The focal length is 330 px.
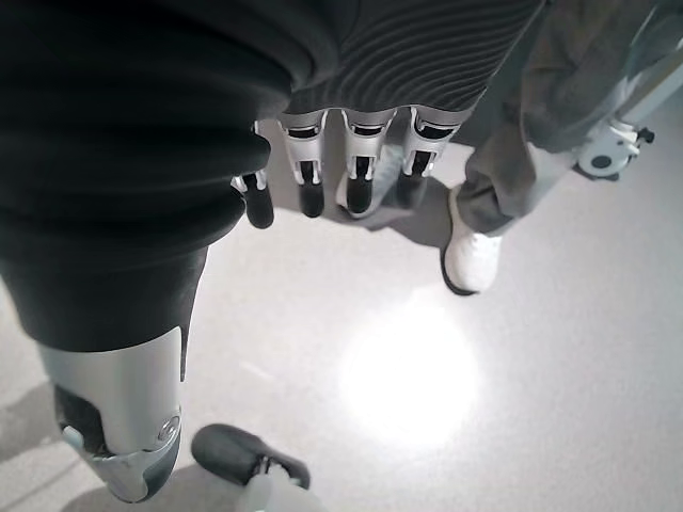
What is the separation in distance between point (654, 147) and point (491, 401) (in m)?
0.810

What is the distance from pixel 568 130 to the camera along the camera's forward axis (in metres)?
0.386

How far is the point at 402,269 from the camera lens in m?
0.681

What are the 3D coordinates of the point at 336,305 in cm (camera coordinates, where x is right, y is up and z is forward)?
(0.0, -8.9, 64.7)

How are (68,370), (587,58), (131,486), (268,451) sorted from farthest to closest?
(268,451) > (587,58) > (131,486) > (68,370)

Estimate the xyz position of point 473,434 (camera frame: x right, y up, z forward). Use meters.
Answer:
(0.238, -0.303, 0.575)

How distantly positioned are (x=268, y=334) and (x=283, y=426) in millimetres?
159

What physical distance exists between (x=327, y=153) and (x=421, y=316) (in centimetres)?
42.5

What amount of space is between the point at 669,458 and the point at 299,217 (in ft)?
2.673

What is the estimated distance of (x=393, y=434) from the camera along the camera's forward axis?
568 mm

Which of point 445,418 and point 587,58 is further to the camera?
point 445,418

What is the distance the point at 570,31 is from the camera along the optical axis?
1.080 ft

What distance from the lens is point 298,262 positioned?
0.672 meters

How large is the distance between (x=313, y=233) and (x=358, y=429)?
1.252 ft

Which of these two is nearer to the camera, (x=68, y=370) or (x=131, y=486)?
(x=68, y=370)

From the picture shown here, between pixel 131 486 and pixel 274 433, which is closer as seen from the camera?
pixel 131 486

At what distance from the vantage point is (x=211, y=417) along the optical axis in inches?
22.34

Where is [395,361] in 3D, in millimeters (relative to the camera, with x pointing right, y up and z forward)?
(110, -188, 616)

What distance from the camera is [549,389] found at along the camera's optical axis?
1.989 ft

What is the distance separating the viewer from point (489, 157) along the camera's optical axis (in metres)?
0.516

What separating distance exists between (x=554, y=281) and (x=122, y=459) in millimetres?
798

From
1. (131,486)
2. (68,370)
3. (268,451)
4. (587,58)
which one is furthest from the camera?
(268,451)

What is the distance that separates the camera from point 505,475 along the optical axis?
55.5cm
